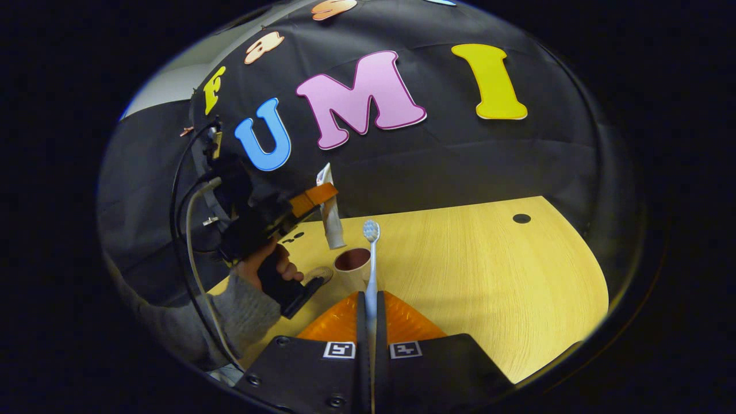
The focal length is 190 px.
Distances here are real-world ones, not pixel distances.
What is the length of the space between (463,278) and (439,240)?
0.16m

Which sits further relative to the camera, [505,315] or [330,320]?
[505,315]

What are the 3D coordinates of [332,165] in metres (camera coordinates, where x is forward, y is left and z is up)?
(0.613, 0.127, 0.181)

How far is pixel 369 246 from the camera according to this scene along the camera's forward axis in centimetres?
52.3

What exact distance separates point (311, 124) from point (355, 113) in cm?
15.7

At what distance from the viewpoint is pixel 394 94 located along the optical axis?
1.334 ft

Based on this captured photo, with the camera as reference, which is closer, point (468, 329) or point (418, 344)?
point (418, 344)

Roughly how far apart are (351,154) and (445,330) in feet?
1.89

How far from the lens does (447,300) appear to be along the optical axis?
10.36 inches

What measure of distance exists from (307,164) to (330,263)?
0.41 metres

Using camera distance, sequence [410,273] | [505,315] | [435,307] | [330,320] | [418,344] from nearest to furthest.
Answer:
[418,344] → [330,320] → [505,315] → [435,307] → [410,273]

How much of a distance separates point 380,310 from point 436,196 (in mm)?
545

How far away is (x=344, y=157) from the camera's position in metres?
0.58

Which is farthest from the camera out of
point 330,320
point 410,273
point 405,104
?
point 405,104

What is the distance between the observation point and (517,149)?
0.38 m

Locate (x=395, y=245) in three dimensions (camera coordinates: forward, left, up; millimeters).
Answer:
(491, -74, -103)

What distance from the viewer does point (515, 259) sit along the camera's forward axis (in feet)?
0.92

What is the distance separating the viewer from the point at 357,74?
0.39 meters

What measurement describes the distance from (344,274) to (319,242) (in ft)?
1.20

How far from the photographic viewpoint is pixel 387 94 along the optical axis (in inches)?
16.17

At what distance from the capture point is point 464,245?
389mm

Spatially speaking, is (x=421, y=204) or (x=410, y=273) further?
(x=421, y=204)

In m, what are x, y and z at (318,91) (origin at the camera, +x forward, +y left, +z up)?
(0.444, 0.155, 0.424)
